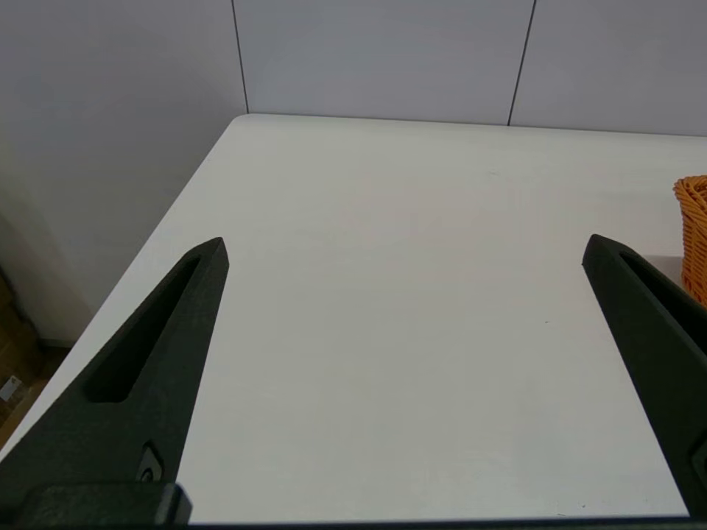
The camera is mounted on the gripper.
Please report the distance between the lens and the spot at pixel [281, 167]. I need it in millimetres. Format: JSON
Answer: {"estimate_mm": 540}
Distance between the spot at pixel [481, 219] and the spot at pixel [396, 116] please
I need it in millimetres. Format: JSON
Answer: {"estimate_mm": 250}
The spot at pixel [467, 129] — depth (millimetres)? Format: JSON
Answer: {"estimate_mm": 627}
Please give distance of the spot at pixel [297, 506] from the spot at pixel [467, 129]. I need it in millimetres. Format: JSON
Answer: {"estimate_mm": 519}
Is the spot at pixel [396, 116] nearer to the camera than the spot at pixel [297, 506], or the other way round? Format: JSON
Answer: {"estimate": "spot at pixel [297, 506]"}
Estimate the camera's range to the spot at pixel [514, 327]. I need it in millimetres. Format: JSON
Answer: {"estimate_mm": 356}
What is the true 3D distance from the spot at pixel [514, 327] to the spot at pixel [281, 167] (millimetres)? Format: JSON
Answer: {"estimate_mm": 316}
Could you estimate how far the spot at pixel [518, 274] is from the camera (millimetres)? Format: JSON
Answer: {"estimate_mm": 403}
